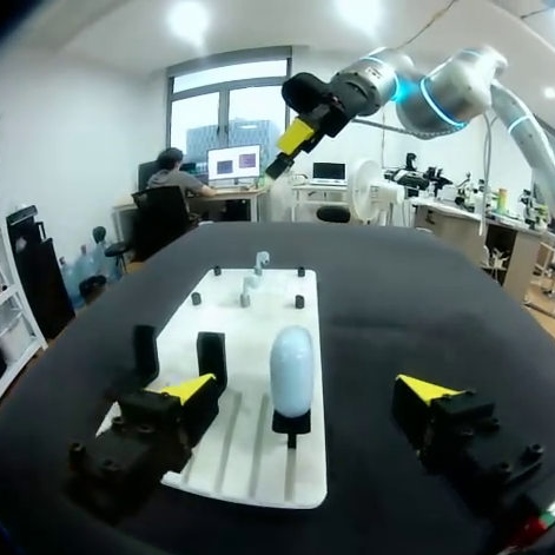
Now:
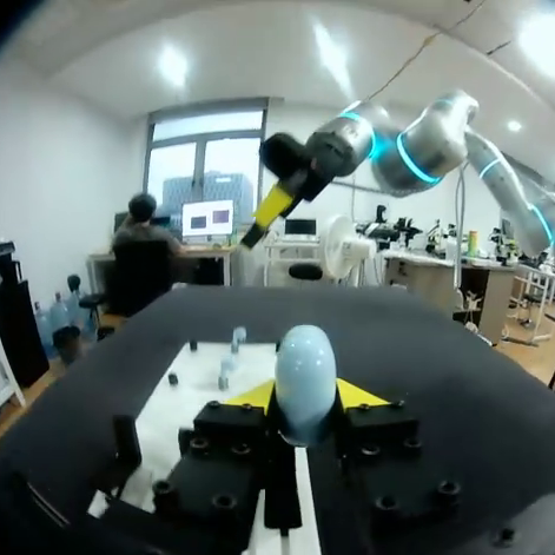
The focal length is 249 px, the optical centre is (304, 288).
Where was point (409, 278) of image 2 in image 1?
[436, 227]
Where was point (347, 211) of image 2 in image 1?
[376, 157]
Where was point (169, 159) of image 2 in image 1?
[191, 109]
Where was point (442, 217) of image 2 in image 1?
[473, 172]
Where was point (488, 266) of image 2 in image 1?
[516, 227]
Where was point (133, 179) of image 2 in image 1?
[155, 130]
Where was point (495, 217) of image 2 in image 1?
[527, 180]
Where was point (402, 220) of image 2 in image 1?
[431, 170]
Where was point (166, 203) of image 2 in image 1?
[191, 151]
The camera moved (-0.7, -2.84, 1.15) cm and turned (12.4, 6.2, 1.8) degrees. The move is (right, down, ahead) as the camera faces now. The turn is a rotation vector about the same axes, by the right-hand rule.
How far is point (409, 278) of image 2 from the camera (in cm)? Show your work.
In image 1: (436, 227)
Lens distortion: too large to triangulate
Estimated depth ~ 151.5 cm
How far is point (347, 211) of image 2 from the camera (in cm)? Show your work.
In image 1: (376, 157)
Lens distortion: too large to triangulate
Estimated depth ~ 268.5 cm
